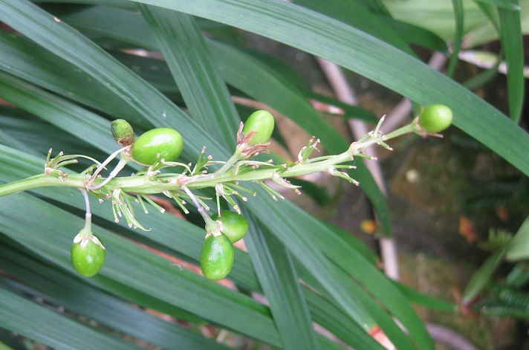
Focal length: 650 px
Operator: The green seed pod at column 157, row 146 is how far from the camera in inches?
Robot: 5.8
Operator: Estimate depth: the surface at column 76, row 78. (in inches)
Robot: 8.4
Operator: At what distance from the camera does the surface at column 515, row 153 appear in inches?
Robot: 7.6
Operator: Give the depth of the surface at column 211, row 261 relative to the camera. (in inches)
Robot: 5.9
